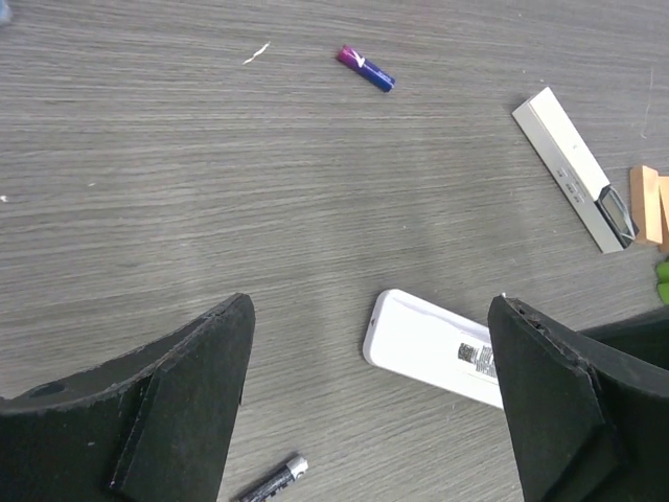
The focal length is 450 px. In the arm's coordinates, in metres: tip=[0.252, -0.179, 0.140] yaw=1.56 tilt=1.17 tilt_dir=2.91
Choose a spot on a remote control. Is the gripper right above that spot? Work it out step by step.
Remote control: pixel (423, 340)
Where the gripper would land: (279, 332)
Offset right in the image ≈ 0.084 m
Offset up in the image ≈ -0.003 m
Image right, in the arm's axes = (cos(yaw), sin(yaw)) = (cos(1.56), sin(1.56)) = (0.011, 1.000)
Image up, in the arm's axes = (-sin(yaw), cos(yaw)) = (-1.000, 0.011)
Move = offset right × image right + offset up × image up = 0.084 × (0.011, 1.000) + (-0.003) × (-1.000, 0.011) = (0.004, 0.084) m
Goal = tip + move = (0.252, -0.179) + (0.004, 0.084) = (0.256, -0.095) m
Distance to move = √(0.004² + 0.084²) = 0.084 m
Lined up (within 0.02 m)? 0.084 ≥ 0.02, so no
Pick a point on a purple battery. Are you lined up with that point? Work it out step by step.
Purple battery: pixel (365, 68)
Where the gripper would land: (279, 332)
Offset right in the image ≈ 0.046 m
Offset up in the image ≈ 0.181 m
Image right, in the arm's axes = (cos(yaw), sin(yaw)) = (cos(1.56), sin(1.56)) = (0.011, 1.000)
Image up, in the arm's axes = (-sin(yaw), cos(yaw)) = (-1.000, 0.011)
Move = offset right × image right + offset up × image up = 0.046 × (0.011, 1.000) + 0.181 × (-1.000, 0.011) = (-0.180, 0.048) m
Goal = tip + move = (0.252, -0.179) + (-0.180, 0.048) = (0.072, -0.131) m
Distance to move = √((-0.180)² + 0.048²) = 0.186 m
Lined up (within 0.02 m)? 0.186 ≥ 0.02, so no
